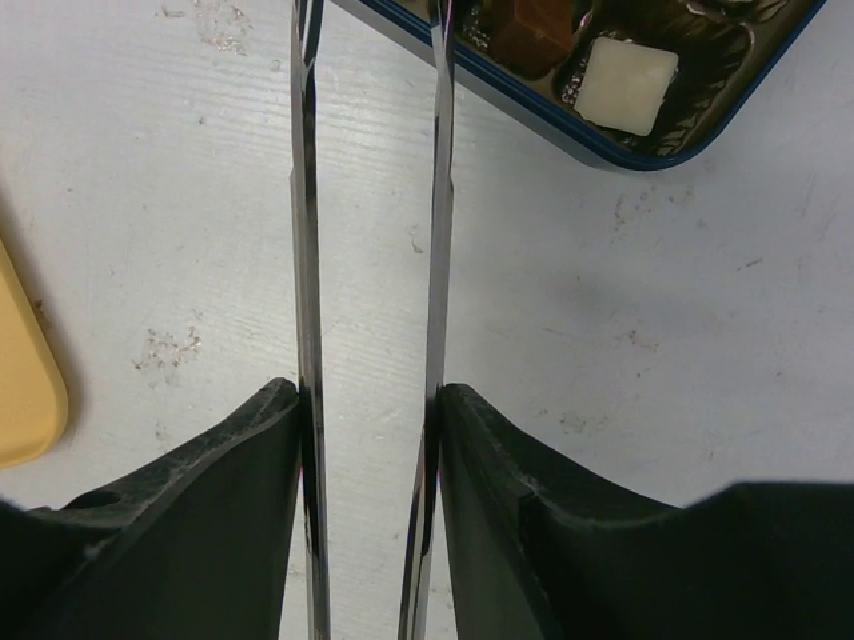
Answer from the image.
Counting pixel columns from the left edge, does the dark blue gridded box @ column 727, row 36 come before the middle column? no
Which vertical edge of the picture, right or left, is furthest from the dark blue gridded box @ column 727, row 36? left
